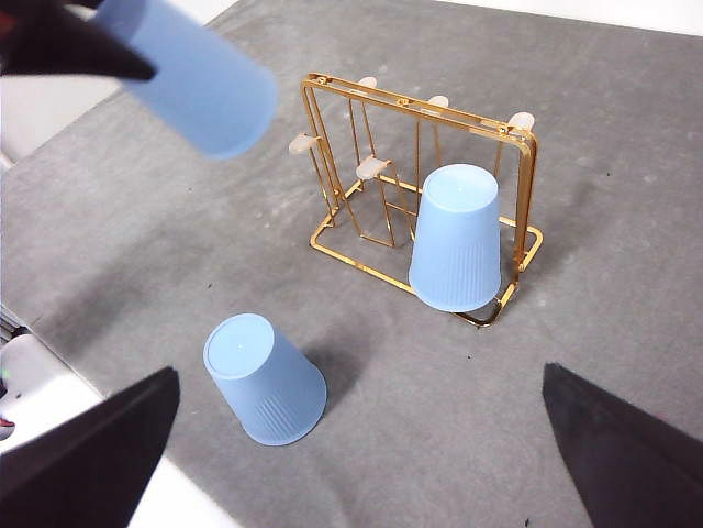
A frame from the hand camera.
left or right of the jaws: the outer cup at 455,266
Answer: right
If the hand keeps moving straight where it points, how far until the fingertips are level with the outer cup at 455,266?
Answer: approximately 25.5 centimetres
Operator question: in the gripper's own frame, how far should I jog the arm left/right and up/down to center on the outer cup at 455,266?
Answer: 7.4 centimetres right, 7.1 centimetres down
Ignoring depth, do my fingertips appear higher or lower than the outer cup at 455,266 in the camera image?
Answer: lower
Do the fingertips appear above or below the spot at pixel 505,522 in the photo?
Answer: above
